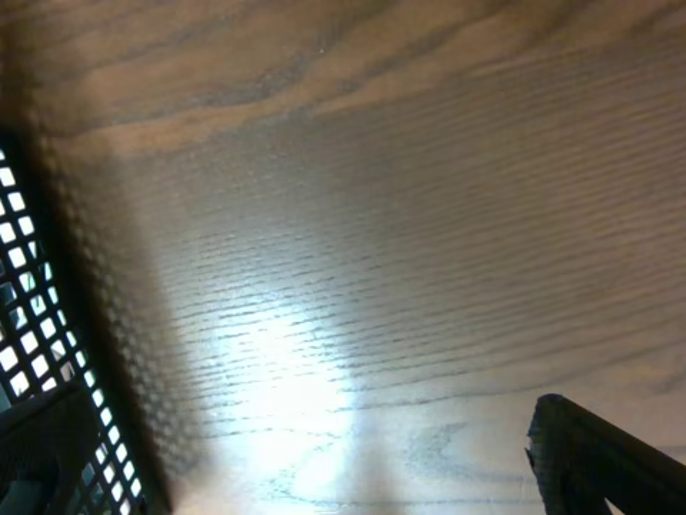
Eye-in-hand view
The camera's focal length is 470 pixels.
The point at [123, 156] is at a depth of 22.8 cm.
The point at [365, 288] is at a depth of 24.5 cm.
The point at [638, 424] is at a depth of 26.3 cm.
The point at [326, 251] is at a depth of 24.0 cm.
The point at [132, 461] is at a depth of 26.2 cm.
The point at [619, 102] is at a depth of 21.6 cm.
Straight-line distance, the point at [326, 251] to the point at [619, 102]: 15.0 cm.
